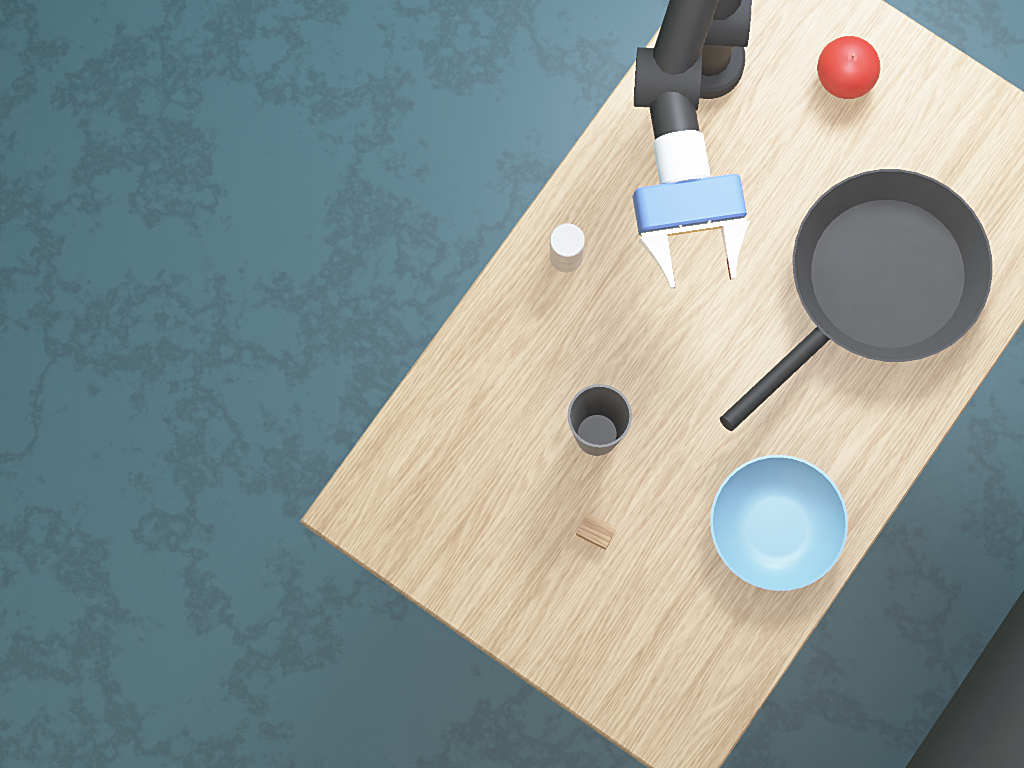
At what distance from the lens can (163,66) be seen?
391.7 centimetres

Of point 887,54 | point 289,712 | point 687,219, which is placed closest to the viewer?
point 687,219

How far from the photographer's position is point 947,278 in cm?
314.3

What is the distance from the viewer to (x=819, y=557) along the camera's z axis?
3.060 metres

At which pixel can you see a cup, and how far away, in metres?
(599,418), 3.108 metres

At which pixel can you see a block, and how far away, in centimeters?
[596,531], 306.6 centimeters

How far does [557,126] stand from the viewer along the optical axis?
3894 millimetres

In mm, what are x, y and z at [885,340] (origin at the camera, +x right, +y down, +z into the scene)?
(451, -53, 3127)

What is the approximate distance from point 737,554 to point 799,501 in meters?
0.100

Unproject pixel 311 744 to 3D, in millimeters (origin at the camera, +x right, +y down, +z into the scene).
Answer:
(-286, 515, 3700)

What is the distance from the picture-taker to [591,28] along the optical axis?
3.927 metres

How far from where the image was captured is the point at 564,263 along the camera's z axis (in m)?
3.109

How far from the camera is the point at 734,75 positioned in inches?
124.66

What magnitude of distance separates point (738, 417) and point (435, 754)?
2.958 feet

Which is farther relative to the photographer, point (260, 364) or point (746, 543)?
point (260, 364)

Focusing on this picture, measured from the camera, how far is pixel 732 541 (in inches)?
120.80

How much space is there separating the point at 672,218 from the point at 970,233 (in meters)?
0.405

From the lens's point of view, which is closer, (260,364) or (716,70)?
(716,70)

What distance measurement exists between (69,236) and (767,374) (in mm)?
1266
